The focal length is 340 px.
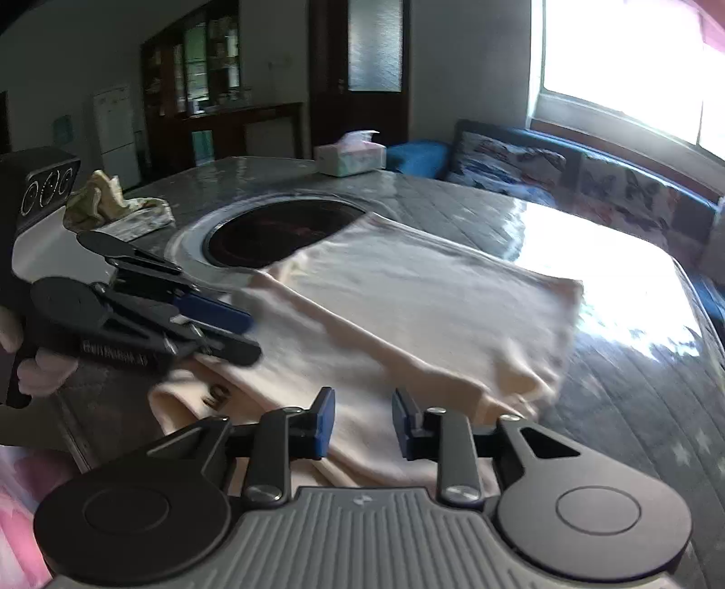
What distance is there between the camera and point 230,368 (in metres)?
0.199

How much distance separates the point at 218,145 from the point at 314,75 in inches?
51.37

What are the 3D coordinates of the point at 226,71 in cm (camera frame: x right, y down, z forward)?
(-141.2, -252.2, 261.6)

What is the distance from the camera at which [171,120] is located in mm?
3295

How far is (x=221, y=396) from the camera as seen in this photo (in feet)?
0.615

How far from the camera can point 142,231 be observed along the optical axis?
443 millimetres

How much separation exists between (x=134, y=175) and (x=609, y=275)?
186.58 inches

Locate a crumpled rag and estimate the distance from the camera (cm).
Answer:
(112,203), 47.6 cm

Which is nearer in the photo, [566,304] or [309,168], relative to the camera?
[566,304]

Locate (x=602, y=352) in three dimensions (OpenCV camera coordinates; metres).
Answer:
(0.212, 0.034, 0.241)

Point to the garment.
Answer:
(430, 307)

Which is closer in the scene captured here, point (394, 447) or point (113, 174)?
point (394, 447)

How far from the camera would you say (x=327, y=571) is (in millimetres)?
37

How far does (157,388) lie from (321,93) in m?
2.802

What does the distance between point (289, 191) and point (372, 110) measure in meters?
2.131

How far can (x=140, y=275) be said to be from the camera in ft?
0.610

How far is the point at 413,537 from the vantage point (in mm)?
44

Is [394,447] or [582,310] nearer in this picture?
[394,447]

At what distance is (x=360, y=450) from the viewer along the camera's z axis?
0.559ft
